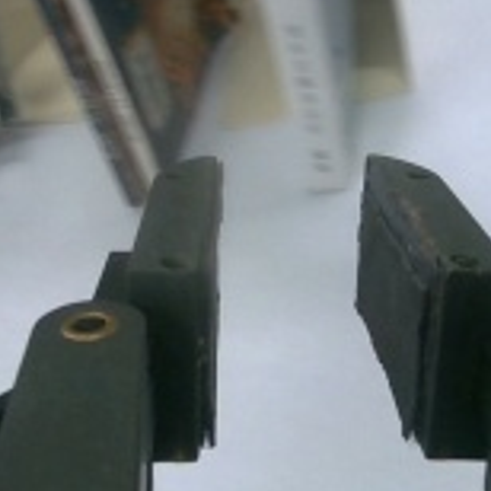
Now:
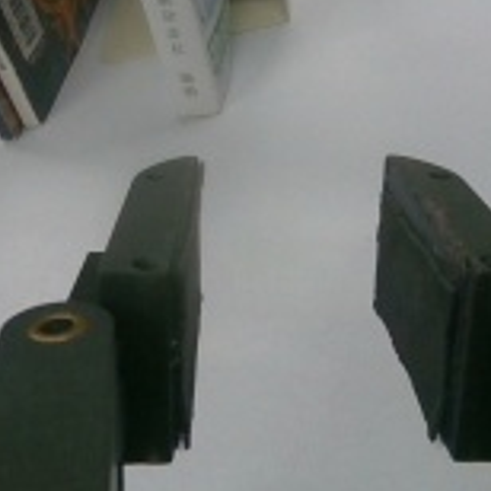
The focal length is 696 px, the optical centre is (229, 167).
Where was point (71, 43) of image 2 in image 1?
[191, 108]
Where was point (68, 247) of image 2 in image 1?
hidden
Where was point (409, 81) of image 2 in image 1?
out of view
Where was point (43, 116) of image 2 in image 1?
hidden
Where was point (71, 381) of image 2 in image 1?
on the gripper
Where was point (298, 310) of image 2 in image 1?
hidden
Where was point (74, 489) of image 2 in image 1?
on the gripper
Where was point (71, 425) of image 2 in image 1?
on the gripper
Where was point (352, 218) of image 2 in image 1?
out of view
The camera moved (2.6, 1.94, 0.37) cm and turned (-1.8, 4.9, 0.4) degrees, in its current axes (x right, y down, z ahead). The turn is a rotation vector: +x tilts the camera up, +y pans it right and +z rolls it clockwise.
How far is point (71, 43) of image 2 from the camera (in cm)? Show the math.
In image 1: (191, 108)
Lens distortion: small
Without the rotation = (191, 108) rotated by (1.8, -4.9, -0.4) degrees = (130, 86)
Disparity in x = 130 − 71 = 59 px
Pixels from centre = 130 − 229 = -99 px
Depth = (focal length × move right − pixels from centre × move ahead) ÷ disparity = (696 × 2.6 − (-99) × 0.37) ÷ 59 = (1809.6 − (-36.63)) ÷ 59 = 1846.23 ÷ 59 = 31.3 cm
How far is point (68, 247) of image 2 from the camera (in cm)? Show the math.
In image 1: hidden, so can't triangulate
Estimated depth ≈ 22.8 cm
